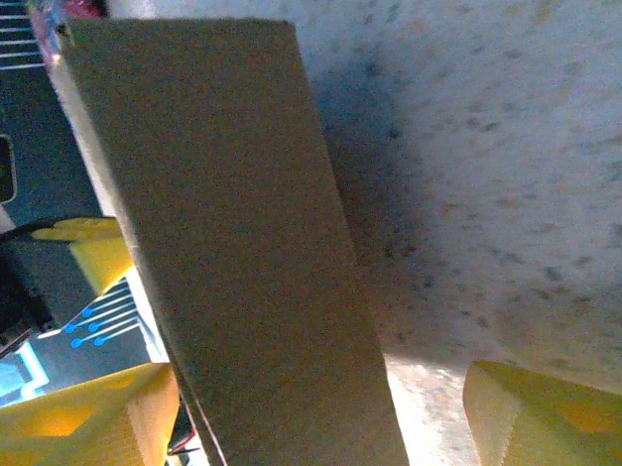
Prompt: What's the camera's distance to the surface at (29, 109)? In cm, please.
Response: roughly 67.7cm

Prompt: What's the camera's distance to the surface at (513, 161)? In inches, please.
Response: roughly 3.2in

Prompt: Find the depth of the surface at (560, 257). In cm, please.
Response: roughly 7.9cm

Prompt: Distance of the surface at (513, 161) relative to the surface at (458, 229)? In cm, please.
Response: roughly 2.2cm

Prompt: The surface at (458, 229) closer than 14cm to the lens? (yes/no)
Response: yes

